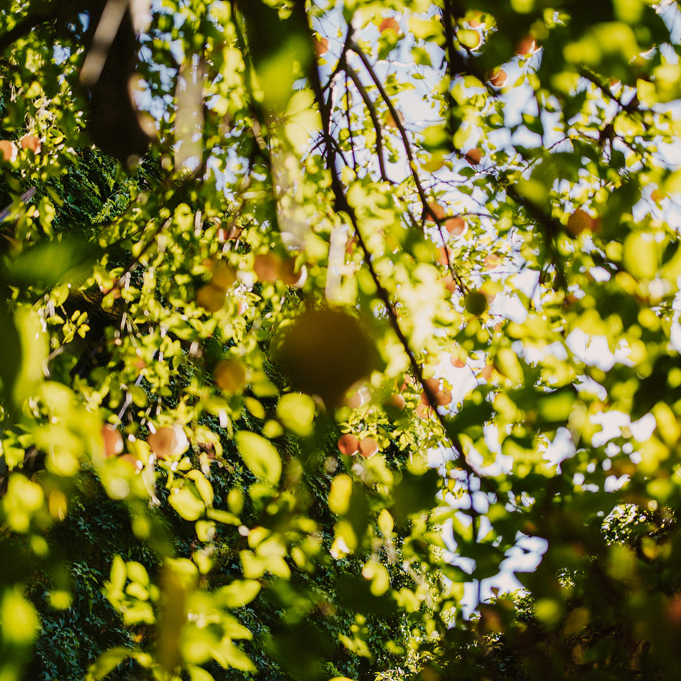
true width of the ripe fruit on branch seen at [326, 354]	3 inches
